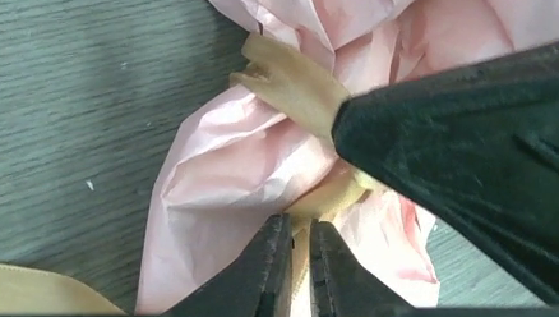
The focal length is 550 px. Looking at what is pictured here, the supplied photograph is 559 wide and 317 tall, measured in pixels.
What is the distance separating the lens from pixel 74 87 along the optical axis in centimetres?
16.0

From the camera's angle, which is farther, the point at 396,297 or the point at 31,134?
the point at 31,134

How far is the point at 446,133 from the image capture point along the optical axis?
100mm

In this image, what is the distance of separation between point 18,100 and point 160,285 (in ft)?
0.209

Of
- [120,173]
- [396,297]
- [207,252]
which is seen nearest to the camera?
[396,297]

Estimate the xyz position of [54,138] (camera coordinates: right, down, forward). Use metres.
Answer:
(-0.064, -0.006, 0.160)

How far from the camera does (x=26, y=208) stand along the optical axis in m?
0.160

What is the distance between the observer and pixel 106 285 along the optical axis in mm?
175

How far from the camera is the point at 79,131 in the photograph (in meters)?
0.163

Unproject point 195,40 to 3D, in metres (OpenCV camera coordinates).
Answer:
(-0.026, -0.037, 0.173)

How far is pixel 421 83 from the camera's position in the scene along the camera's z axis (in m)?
0.105

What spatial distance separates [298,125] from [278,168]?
1.3cm

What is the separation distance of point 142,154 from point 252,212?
0.142ft

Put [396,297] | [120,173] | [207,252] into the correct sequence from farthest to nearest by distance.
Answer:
[120,173] → [207,252] → [396,297]

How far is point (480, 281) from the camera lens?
0.848 feet

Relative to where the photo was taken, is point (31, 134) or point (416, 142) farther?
point (31, 134)

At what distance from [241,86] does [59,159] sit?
0.057 metres

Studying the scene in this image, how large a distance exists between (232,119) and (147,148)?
4.0 centimetres

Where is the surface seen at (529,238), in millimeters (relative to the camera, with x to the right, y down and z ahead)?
(47, 15, 102)

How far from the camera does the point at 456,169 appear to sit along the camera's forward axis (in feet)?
0.339

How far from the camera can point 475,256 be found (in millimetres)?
254

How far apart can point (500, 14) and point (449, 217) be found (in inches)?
3.09

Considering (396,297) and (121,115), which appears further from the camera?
(121,115)
